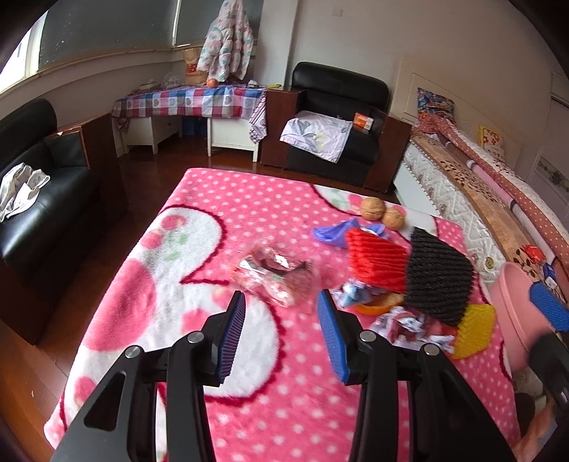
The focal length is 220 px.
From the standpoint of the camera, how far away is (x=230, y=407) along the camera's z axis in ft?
0.419

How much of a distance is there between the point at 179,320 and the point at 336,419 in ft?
0.524

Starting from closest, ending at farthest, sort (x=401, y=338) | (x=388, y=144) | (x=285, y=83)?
1. (x=401, y=338)
2. (x=388, y=144)
3. (x=285, y=83)

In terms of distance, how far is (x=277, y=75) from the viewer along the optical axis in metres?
1.490

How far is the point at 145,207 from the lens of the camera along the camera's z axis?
1036mm

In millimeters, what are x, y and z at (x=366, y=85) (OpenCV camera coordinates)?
(678, -1267, 1355)

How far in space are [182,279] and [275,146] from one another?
1308mm

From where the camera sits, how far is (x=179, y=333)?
16.4 centimetres

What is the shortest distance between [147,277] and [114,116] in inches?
76.08

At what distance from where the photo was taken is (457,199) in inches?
26.99

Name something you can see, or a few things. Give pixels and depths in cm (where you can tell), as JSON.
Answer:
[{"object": "clear plastic wrapper", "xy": [274, 275]}, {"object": "pink blanket", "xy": [249, 409], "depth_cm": 12.9}]

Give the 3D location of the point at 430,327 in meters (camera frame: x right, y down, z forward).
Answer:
(0.144, 0.085, 0.167)

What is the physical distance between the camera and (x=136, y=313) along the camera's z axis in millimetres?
166

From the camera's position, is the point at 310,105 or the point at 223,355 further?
the point at 310,105

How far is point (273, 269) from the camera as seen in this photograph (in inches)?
8.10

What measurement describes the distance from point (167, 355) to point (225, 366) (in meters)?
0.024

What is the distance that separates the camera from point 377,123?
1.240m

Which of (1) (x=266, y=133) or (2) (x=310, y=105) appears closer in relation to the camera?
(1) (x=266, y=133)
